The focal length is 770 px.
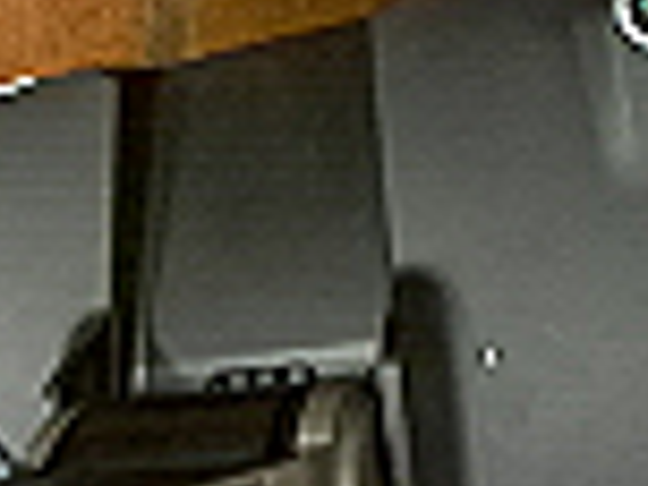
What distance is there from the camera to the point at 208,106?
21.80 inches

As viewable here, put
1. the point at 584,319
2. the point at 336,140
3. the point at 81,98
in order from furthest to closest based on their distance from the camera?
the point at 81,98
the point at 336,140
the point at 584,319

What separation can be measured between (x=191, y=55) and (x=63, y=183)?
13.20 inches

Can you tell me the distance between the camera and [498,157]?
42.6 cm

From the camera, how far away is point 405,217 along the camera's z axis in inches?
17.32

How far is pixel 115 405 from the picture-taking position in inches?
15.50

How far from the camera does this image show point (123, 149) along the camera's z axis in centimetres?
54.1

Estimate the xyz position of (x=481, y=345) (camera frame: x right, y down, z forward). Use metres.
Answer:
(0.085, 0.055, 0.412)

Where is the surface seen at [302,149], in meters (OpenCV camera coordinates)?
(-0.013, -0.062, 0.506)

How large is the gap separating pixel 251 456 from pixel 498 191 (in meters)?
0.193

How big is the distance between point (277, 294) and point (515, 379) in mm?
163

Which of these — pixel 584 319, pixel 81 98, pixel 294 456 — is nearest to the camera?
pixel 294 456

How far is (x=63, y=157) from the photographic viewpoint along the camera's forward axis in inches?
21.85

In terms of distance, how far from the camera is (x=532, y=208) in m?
0.414

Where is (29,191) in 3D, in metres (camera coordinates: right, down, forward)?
(-0.204, -0.037, 0.558)

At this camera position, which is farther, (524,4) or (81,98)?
(81,98)

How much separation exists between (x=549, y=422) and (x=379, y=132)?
191mm

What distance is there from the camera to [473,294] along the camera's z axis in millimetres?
418

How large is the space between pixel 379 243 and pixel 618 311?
0.474 feet

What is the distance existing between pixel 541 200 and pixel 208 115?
0.830ft

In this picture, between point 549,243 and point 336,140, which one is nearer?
point 549,243

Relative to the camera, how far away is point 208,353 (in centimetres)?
51.2

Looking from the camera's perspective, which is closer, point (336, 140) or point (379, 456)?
point (379, 456)
